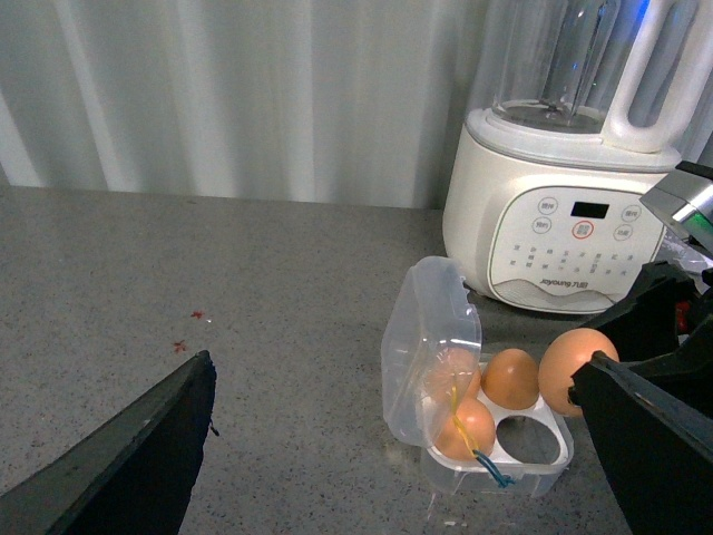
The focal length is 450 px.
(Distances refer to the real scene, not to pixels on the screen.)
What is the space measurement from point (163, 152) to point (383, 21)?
368 mm

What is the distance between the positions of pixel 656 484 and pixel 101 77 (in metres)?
0.73

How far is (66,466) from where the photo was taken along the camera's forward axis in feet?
0.21

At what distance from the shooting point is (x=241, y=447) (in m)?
0.32

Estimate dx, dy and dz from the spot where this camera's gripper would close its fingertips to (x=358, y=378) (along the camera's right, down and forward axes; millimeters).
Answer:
(-7, 68, 283)

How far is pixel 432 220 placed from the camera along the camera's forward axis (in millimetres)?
686

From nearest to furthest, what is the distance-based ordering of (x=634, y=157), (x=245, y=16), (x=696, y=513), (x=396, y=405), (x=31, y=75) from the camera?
(x=696, y=513), (x=396, y=405), (x=634, y=157), (x=245, y=16), (x=31, y=75)

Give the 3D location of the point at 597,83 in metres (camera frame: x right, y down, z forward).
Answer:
(0.246, -0.195, 0.449)

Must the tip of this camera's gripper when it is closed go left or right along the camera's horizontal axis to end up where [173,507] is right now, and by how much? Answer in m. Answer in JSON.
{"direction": "left", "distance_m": 0.043}

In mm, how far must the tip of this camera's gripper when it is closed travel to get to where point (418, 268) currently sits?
182

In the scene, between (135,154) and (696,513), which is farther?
(135,154)

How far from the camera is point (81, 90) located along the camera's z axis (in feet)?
2.01

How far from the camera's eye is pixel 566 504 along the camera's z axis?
297 millimetres

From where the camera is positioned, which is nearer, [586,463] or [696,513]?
[696,513]

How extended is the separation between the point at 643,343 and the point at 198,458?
25.2cm

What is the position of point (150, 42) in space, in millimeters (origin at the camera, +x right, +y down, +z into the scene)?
(-270, -305, 580)

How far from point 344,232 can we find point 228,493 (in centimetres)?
40.1

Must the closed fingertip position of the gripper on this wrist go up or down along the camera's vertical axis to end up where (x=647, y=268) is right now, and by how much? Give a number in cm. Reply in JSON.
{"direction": "up", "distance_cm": 2.5}

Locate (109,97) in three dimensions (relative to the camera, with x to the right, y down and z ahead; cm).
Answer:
(-34.5, -24.8, 61.8)

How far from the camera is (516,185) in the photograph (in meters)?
0.39

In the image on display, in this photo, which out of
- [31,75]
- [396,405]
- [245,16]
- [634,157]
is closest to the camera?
[396,405]

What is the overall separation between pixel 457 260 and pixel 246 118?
0.37 metres

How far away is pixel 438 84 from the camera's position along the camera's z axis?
59.9 centimetres

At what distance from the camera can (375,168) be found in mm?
668

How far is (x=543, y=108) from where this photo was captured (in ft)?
1.53

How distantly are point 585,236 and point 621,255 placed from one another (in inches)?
1.65

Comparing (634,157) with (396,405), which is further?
(634,157)
